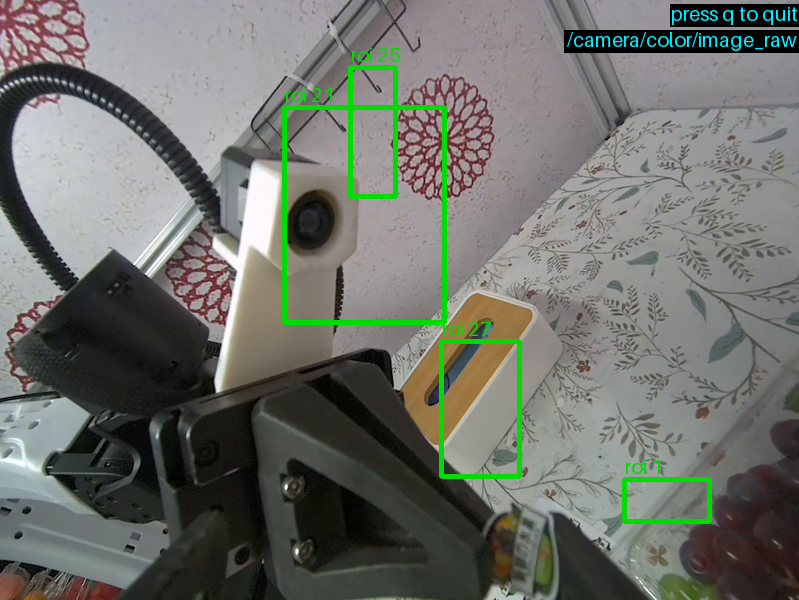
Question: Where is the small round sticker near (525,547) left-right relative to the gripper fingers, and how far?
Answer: right: 3.2 cm

